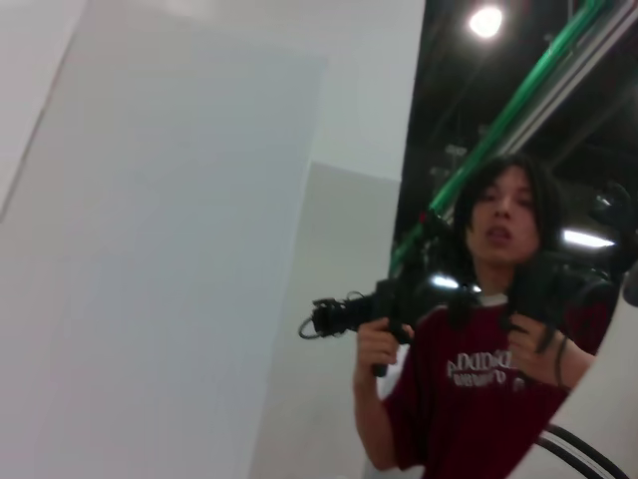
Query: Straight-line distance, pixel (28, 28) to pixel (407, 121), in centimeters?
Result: 154.5
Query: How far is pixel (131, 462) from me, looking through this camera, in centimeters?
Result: 74.9
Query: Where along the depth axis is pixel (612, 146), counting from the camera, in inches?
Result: 161.5
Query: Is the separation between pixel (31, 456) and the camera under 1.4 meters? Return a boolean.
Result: true
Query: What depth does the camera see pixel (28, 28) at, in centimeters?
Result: 77.3
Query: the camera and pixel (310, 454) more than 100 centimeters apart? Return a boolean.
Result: true
